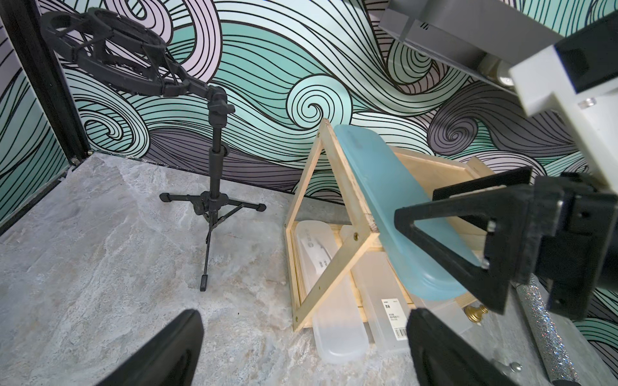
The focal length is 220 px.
Prompt: Operator question: is the black stand at (207, 203) to the gripper's left in this view? True or false?
Response: True.

Prompt: How far ahead of your fingertips is the black stand at (207, 203), counting only the way the gripper faces? No need to be exact.
Response: 235 mm from the fingertips.

